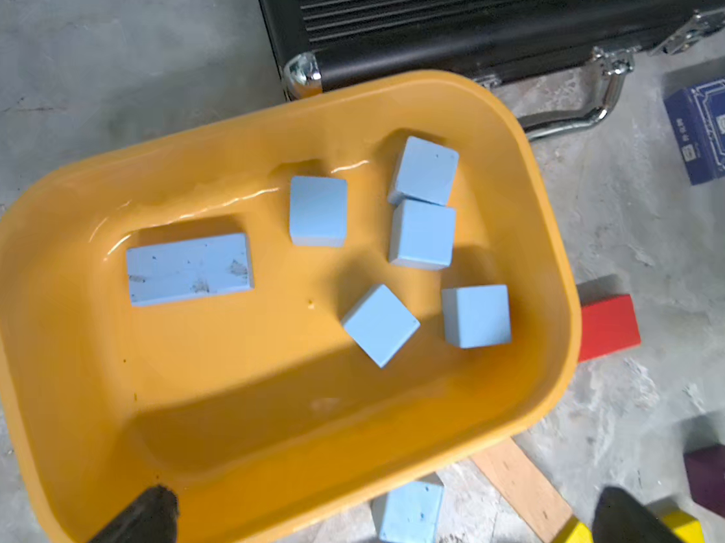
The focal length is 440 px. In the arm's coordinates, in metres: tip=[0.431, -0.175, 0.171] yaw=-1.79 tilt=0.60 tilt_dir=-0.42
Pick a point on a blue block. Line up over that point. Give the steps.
Blue block: pixel (198, 267)
Spot straight below the gripper: (345, 383)
Error right in the picture ≈ -0.079 m
Error up in the picture ≈ 0.059 m
Picture right, in the arm's axes = (cos(yaw), sin(yaw)) = (cos(-1.79), sin(-1.79)) = (-0.217, -0.976)
Picture up, in the arm's axes = (-sin(yaw), cos(yaw)) = (0.976, -0.217)
Move = error right × picture right + error up × picture up = -0.079 × (-0.217, -0.976) + 0.059 × (0.976, -0.217) = (0.075, 0.064) m
New position = tip + move = (0.431, -0.175) + (0.075, 0.064) = (0.506, -0.111) m
Length of the move = √(0.075² + 0.064²) = 0.099 m
Lined up before the move (within 0.02 m)? 0.099 ≥ 0.02, so no
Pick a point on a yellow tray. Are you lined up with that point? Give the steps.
Yellow tray: pixel (224, 397)
Spot straight below the gripper: (345, 383)
Error right in the picture ≈ -0.066 m
Error up in the picture ≈ -0.006 m
Picture right, in the arm's axes = (cos(yaw), sin(yaw)) = (cos(-1.79), sin(-1.79)) = (-0.217, -0.976)
Picture up, in the arm's axes = (-sin(yaw), cos(yaw)) = (0.976, -0.217)
Move = error right × picture right + error up × picture up = -0.066 × (-0.217, -0.976) + (-0.006) × (0.976, -0.217) = (0.008, 0.066) m
New position = tip + move = (0.431, -0.175) + (0.008, 0.066) = (0.439, -0.109) m
Length of the move = √(0.008² + 0.066²) = 0.066 m
Lined up (within 0.02 m)? 0.066 ≥ 0.02, so no
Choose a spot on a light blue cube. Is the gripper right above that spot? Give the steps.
Light blue cube: pixel (475, 308)
Spot straight below the gripper: (345, 383)
Error right in the picture ≈ 0.068 m
Error up in the picture ≈ 0.040 m
Picture right, in the arm's axes = (cos(yaw), sin(yaw)) = (cos(-1.79), sin(-1.79)) = (-0.217, -0.976)
Picture up, in the arm's axes = (-sin(yaw), cos(yaw)) = (0.976, -0.217)
Move = error right × picture right + error up × picture up = 0.068 × (-0.217, -0.976) + 0.040 × (0.976, -0.217) = (0.024, -0.075) m
New position = tip + move = (0.431, -0.175) + (0.024, -0.075) = (0.455, -0.250) m
Length of the move = √(0.024² + (-0.075)²) = 0.079 m
Lined up (within 0.02 m)? 0.079 ≥ 0.02, so no
